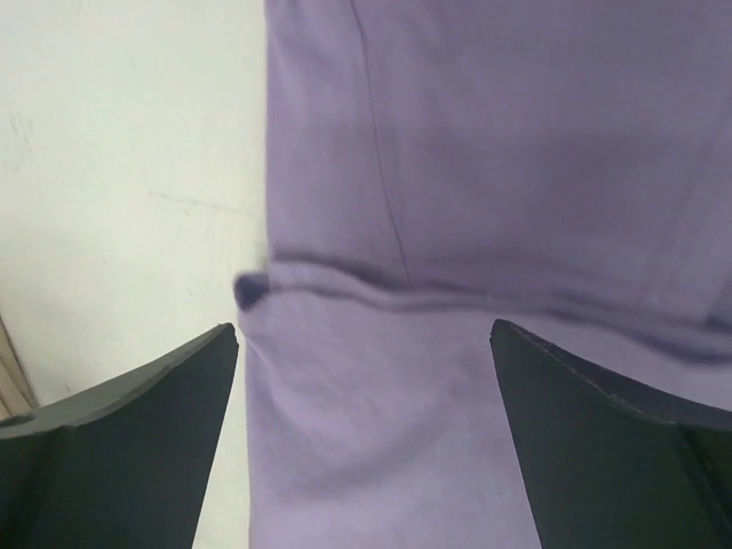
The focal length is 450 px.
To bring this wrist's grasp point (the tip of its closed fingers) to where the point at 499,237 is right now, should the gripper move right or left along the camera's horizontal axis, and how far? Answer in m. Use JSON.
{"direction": "right", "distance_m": 0.055}

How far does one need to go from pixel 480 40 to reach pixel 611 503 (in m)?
0.158

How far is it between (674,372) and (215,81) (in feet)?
0.796

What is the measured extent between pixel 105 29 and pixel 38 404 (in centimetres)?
31.7

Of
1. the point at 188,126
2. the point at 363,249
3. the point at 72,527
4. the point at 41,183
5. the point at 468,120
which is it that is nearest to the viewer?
the point at 72,527

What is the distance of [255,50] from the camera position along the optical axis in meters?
0.212

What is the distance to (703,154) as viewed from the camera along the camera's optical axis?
14.6 centimetres

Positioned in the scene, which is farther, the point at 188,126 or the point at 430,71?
the point at 188,126

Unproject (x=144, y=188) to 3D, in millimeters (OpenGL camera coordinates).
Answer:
(-134, 56, -266)

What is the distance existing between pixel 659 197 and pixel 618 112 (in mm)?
33

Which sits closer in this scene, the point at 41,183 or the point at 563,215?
the point at 563,215

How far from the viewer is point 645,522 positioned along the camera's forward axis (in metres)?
0.070

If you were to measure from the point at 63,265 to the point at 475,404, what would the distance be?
0.303 metres

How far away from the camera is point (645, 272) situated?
0.530 ft

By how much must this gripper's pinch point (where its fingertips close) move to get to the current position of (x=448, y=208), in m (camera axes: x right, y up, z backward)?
(0.036, 0.048, -0.039)

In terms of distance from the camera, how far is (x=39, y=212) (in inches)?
12.62

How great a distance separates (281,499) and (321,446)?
5.5 centimetres

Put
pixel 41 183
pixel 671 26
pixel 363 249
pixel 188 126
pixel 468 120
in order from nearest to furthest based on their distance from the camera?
1. pixel 671 26
2. pixel 468 120
3. pixel 363 249
4. pixel 188 126
5. pixel 41 183

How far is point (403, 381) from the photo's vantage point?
21.7cm

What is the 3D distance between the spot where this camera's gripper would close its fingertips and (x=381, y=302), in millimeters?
64

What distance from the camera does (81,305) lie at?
32.3cm

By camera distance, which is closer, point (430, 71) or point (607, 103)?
point (607, 103)

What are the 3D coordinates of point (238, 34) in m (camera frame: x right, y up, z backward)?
(-0.062, 0.119, -0.214)

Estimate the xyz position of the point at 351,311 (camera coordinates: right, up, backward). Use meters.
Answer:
(-0.008, -0.015, -0.221)

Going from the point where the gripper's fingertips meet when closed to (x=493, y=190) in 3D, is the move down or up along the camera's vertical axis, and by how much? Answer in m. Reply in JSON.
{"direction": "up", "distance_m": 0.054}

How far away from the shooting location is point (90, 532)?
74 mm

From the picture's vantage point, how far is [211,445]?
12.5cm
